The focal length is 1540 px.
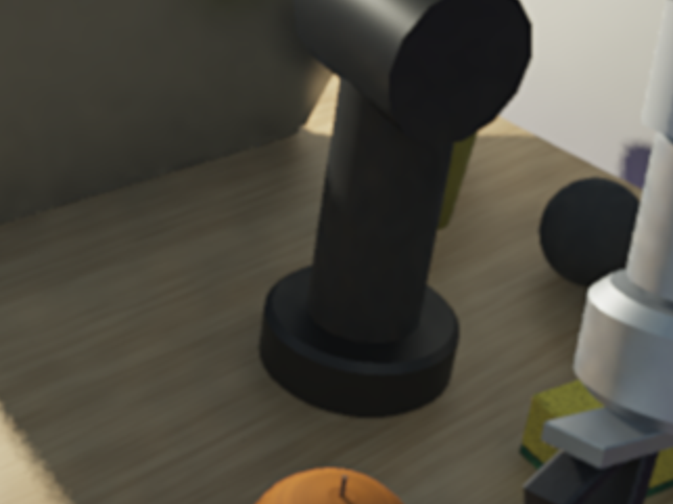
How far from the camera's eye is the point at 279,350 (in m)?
0.800

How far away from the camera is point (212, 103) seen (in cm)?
95.9

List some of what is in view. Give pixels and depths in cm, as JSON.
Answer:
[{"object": "laptop", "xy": [65, 86], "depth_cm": 84.5}, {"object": "ball", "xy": [588, 228], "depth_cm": 90.2}]

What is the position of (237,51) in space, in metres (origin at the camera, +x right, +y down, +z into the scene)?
(-0.060, -0.120, 0.929)

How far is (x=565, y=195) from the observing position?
91.8 cm

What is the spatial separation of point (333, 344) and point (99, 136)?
213 mm

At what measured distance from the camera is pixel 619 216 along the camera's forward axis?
35.56 inches

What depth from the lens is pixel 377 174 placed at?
748 mm

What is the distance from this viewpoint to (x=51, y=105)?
2.789 ft

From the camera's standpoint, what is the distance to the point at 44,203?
92.9 centimetres

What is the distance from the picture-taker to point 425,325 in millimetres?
819

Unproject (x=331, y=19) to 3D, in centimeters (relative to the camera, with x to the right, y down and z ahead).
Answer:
(-0.2, -10.9, 72.6)
